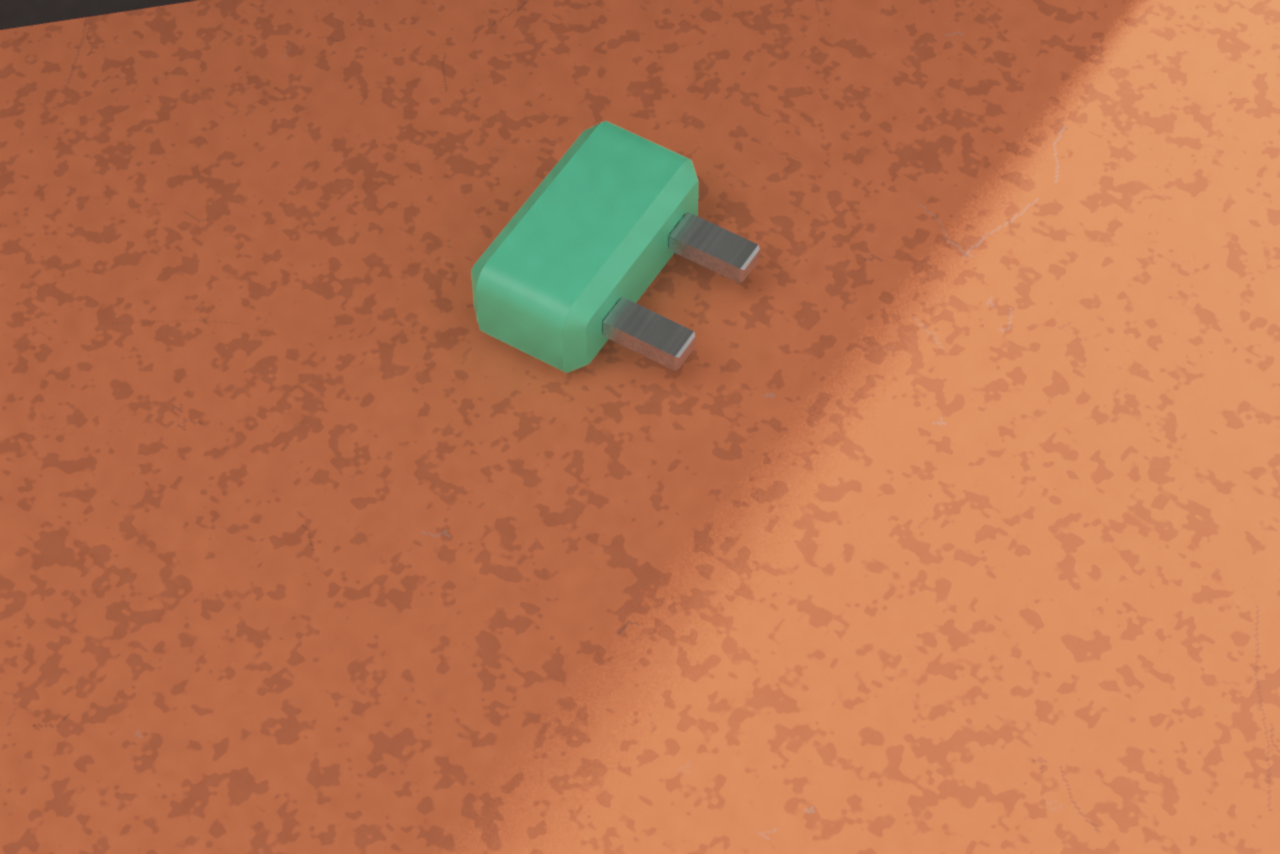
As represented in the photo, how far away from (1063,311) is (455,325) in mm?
106

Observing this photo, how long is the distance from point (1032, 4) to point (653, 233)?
10.2cm

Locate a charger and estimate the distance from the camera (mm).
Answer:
(601, 253), 447 mm

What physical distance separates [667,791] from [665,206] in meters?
0.10

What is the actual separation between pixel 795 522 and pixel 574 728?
0.173 ft

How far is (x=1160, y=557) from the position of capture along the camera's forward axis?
43.4 centimetres

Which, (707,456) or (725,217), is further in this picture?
(725,217)

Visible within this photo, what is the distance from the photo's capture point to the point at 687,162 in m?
0.46

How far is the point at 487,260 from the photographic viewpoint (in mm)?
447

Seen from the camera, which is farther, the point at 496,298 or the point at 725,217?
the point at 725,217

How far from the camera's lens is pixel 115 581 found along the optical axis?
1.413 ft

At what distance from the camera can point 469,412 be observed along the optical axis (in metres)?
0.45

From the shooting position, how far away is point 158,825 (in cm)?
40.5

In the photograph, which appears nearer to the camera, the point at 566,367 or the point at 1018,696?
the point at 1018,696

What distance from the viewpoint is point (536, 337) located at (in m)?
0.45

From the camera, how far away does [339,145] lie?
48.5 centimetres

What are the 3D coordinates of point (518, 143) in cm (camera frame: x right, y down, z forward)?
(-2.2, -5.2, 48.5)

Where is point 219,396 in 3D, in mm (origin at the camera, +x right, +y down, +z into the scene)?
(-72, -5, 452)
